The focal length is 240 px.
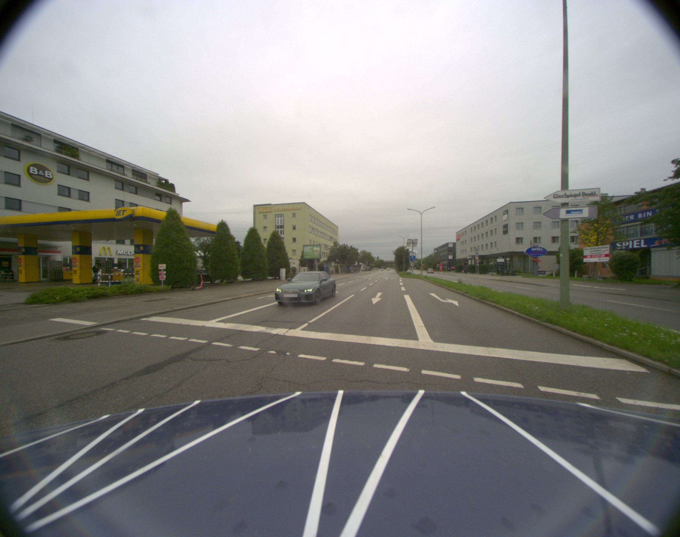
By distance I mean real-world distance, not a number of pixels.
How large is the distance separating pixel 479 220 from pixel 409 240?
42.8m

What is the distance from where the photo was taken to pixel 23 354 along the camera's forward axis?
5.07 metres

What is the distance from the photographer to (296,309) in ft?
32.9

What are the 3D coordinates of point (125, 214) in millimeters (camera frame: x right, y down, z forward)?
(-14238, -3746, 15760)

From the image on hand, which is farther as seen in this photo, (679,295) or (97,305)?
(679,295)

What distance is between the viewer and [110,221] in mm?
16497

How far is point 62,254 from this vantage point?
29369 millimetres

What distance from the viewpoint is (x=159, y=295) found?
13.5 m

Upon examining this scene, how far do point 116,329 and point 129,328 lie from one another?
0.32m

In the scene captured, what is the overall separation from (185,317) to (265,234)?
2397 inches

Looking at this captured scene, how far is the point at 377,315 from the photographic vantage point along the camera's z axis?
853 centimetres

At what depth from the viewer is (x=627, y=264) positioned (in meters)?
20.7

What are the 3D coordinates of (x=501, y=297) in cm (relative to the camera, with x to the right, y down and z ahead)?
(707, 116, 1055)

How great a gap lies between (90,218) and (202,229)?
6870 millimetres

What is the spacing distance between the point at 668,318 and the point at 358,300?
36.1 feet

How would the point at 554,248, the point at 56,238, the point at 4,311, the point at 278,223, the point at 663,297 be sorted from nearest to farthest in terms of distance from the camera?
the point at 4,311 < the point at 663,297 < the point at 56,238 < the point at 554,248 < the point at 278,223

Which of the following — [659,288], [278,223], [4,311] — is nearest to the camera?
[4,311]

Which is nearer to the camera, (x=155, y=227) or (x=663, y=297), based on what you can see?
(x=663, y=297)

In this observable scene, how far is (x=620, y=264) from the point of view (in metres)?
21.0

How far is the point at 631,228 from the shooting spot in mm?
28093

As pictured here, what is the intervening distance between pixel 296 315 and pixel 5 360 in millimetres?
6520

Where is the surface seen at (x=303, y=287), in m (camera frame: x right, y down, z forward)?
(-1.60, 0.71, 10.14)
